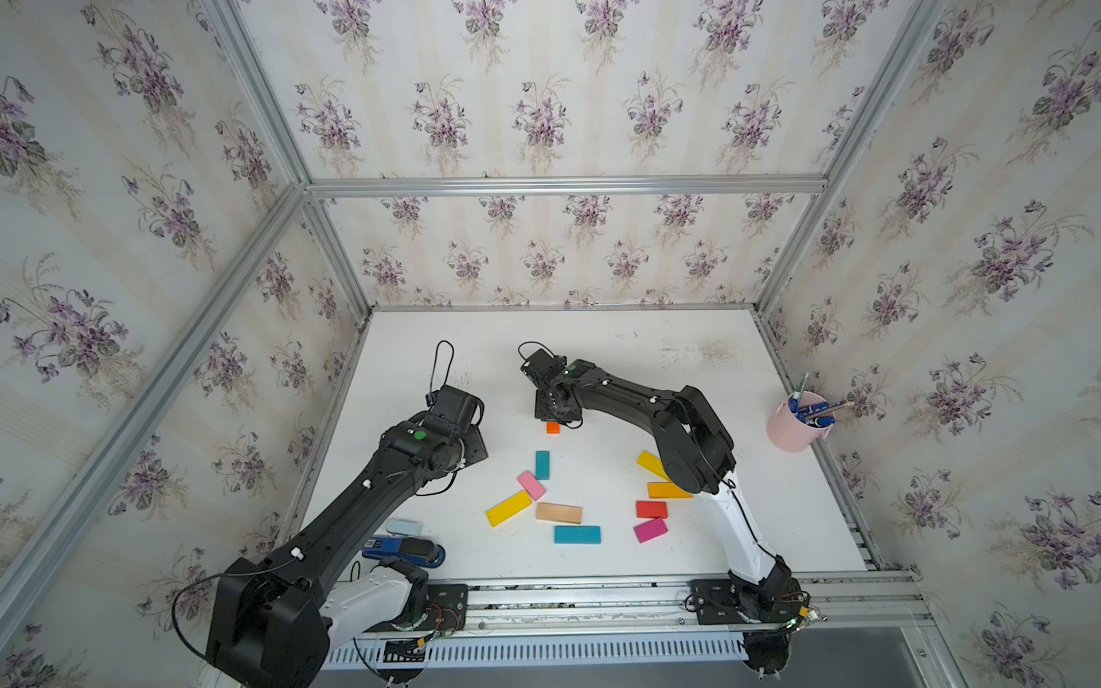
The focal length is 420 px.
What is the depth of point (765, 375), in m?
1.108
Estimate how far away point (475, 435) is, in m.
0.743
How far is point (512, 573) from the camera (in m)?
0.788
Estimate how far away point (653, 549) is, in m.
0.819
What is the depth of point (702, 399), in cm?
59.6
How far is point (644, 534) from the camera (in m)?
0.834
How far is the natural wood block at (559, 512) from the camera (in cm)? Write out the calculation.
Real size ≈ 9.4 cm
Endpoints: (536, 510), (582, 515)
Size in the image = √((582 - 536)² + (515 - 510)²) = 46 px
Depth = focal length × real size / size in the image = 420 × 9.4 / 46 = 85.8 cm
